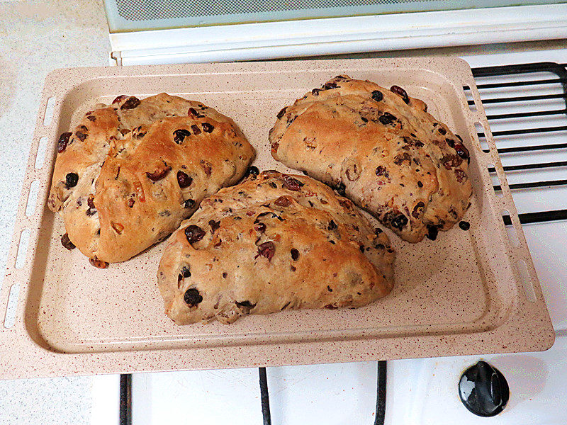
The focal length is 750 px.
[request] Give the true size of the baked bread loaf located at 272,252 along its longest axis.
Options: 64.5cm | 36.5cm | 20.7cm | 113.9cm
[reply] 20.7cm
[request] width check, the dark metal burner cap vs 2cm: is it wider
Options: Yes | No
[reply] Yes
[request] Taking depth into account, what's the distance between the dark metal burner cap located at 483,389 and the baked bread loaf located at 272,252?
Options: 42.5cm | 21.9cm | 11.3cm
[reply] 21.9cm
